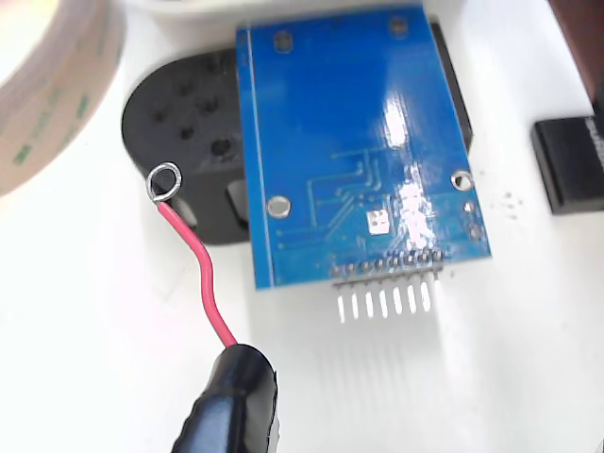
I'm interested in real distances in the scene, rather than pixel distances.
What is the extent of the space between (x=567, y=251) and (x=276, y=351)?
151 millimetres

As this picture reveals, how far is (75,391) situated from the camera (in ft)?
0.961

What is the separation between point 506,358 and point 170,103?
0.193m

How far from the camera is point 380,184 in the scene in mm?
249

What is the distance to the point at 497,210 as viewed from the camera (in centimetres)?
31.5

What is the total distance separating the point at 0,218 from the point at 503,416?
291mm

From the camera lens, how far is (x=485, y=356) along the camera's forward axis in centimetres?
28.8

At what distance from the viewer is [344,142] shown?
258 millimetres

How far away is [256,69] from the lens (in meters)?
0.278

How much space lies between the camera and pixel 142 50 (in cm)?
37.6

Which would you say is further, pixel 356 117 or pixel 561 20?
pixel 561 20

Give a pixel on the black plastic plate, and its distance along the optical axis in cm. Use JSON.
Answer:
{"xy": [178, 112], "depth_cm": 28.0}

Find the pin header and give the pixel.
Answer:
(384, 273)

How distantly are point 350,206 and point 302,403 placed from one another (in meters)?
0.098

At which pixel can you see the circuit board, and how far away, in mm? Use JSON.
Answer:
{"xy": [355, 141], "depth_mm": 258}

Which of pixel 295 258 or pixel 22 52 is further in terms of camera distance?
pixel 22 52

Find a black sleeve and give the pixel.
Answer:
(231,400)

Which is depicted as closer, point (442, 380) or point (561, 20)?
point (442, 380)

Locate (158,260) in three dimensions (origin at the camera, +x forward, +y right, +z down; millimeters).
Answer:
(318, -81, 15)

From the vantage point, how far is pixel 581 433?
0.268m

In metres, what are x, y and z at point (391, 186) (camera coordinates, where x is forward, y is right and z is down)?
(0.248, 0.027, -0.016)
